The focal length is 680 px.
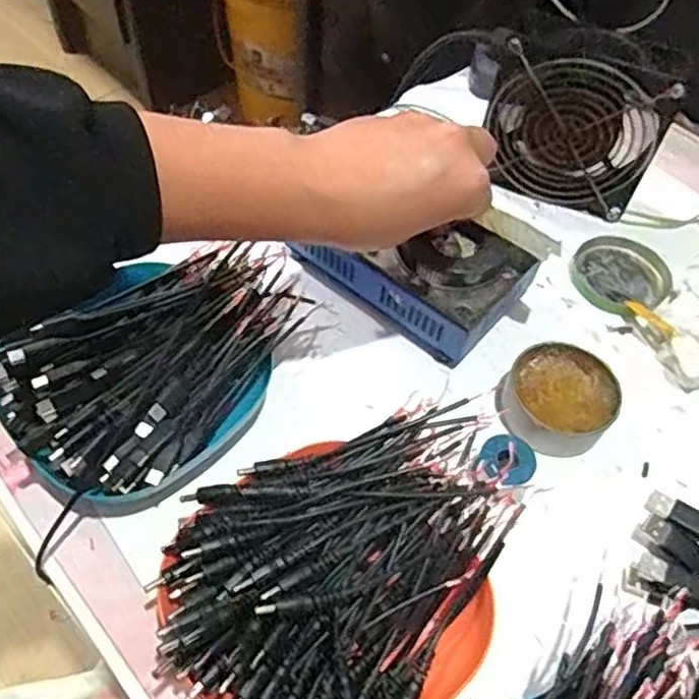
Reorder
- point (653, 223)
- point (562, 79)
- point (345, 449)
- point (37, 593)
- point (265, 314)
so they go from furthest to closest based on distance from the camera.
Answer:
point (37, 593) > point (653, 223) > point (562, 79) > point (265, 314) > point (345, 449)

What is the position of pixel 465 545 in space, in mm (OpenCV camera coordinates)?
(56, 95, 328)

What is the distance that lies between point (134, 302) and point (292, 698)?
8.82 inches

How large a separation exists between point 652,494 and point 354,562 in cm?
18.3

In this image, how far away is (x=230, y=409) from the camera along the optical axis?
374mm

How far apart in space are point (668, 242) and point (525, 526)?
0.839ft

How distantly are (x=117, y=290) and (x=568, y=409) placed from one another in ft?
0.89

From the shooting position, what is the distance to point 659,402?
16.69 inches

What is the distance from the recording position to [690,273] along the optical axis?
1.617ft

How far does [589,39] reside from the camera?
17.48 inches

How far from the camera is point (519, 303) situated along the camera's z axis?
46.0 cm

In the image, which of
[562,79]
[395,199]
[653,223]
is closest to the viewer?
[395,199]

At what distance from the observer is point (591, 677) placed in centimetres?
28.9

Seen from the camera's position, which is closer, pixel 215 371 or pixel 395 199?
pixel 395 199

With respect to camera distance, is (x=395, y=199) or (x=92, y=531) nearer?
(x=395, y=199)

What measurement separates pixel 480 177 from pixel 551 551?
202 millimetres

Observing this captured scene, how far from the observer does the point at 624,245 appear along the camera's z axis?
1.616ft

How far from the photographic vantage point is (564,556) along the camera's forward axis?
36.7 centimetres

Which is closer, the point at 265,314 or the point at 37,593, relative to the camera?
the point at 265,314

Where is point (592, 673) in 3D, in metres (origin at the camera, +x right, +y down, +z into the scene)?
(0.103, 0.137, 0.290)

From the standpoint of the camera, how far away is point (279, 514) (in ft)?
1.04

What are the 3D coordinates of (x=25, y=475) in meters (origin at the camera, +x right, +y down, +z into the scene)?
(-0.176, 0.069, 0.370)

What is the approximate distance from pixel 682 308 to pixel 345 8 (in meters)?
0.60
